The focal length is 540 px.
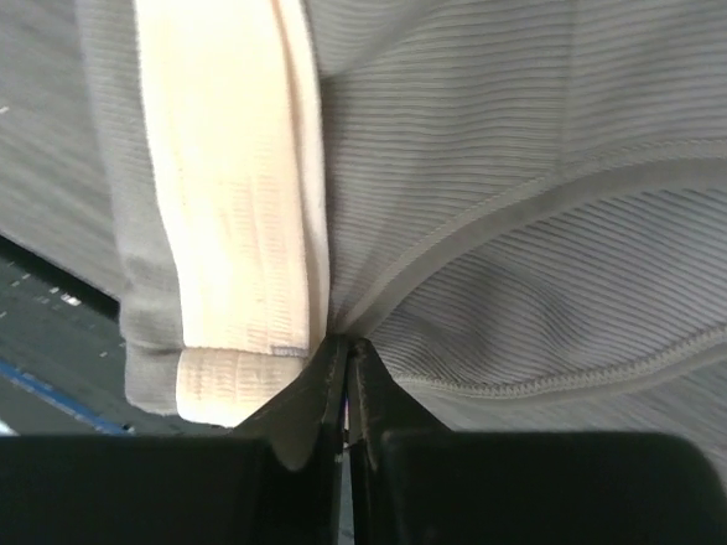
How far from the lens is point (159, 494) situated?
32 millimetres

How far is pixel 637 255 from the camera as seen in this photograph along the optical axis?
11.8cm

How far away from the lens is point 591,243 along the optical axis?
0.392ft

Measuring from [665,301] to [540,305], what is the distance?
0.089ft

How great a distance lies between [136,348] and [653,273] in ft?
0.462

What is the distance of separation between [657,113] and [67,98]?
13.9cm

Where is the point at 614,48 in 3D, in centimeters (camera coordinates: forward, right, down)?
(9.9, 4.6, -4.1)

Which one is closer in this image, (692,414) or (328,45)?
(328,45)

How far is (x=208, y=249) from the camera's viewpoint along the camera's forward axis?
135 mm

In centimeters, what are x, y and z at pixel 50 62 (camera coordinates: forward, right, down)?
(13.4, -7.9, -5.3)

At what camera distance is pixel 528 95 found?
0.107m

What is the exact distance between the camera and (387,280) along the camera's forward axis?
138 mm

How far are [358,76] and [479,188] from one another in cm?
3.6

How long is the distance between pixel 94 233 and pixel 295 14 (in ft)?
0.314

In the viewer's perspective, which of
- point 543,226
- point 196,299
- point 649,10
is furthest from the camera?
point 196,299

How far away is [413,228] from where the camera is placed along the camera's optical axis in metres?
0.130

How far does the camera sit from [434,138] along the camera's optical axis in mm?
117

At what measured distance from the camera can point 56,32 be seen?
0.424 ft

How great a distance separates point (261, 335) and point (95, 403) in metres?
0.111

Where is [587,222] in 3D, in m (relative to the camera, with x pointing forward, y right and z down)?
(0.117, 0.049, -0.011)

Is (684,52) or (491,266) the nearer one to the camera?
(684,52)

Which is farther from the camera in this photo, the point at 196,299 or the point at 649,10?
the point at 196,299

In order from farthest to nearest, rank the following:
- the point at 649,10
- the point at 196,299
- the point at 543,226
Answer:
the point at 196,299
the point at 543,226
the point at 649,10
